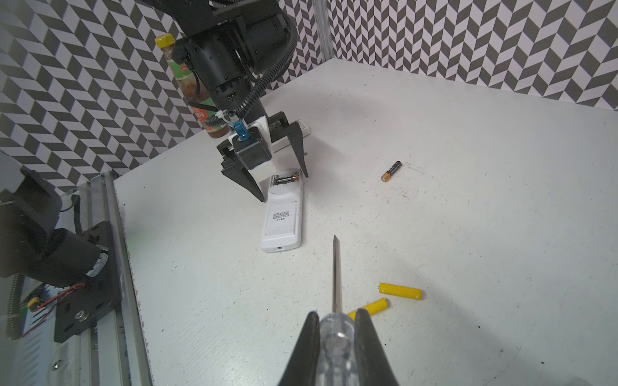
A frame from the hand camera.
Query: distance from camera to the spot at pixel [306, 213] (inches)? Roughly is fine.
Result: About 13 inches
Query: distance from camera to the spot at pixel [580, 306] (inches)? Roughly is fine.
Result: About 8 inches
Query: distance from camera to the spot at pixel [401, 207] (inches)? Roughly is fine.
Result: About 12 inches
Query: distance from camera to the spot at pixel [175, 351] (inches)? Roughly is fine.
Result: About 9 inches
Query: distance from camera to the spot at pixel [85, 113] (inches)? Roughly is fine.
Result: About 19 inches
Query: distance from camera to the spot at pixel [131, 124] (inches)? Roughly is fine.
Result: About 21 inches
